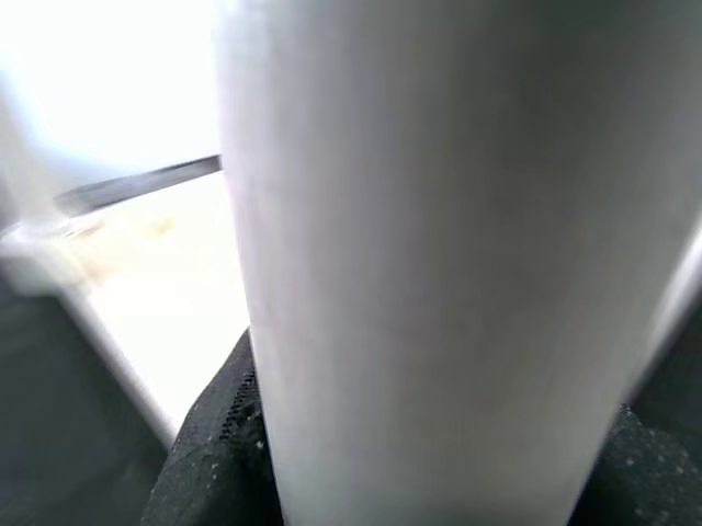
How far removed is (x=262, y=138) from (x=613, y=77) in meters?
0.035

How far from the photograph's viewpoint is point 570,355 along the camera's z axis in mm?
53

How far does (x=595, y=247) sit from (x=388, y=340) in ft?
0.081

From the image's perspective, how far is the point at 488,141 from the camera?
42mm

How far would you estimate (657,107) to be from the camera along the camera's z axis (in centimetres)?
4.2

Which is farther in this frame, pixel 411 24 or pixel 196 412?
pixel 196 412

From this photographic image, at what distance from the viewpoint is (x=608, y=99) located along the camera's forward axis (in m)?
0.041

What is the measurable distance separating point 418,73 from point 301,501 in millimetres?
56

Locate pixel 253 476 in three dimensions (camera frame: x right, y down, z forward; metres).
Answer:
(-0.013, 0.030, 0.060)

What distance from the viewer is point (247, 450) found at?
0.197 feet

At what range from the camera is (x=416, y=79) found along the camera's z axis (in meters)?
0.041

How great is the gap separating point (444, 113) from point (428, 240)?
0.013m

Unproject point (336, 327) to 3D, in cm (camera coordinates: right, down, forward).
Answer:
(-0.2, 0.8, 5.3)

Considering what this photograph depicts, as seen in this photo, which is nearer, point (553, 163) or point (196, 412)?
point (553, 163)

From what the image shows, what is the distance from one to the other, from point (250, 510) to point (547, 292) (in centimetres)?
4.8

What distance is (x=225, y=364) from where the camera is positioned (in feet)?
0.236

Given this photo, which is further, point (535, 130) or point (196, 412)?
point (196, 412)

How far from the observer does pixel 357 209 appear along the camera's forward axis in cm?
4.7

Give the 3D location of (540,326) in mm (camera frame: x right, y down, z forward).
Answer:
(21, 8, 50)

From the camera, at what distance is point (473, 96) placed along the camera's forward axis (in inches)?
1.61
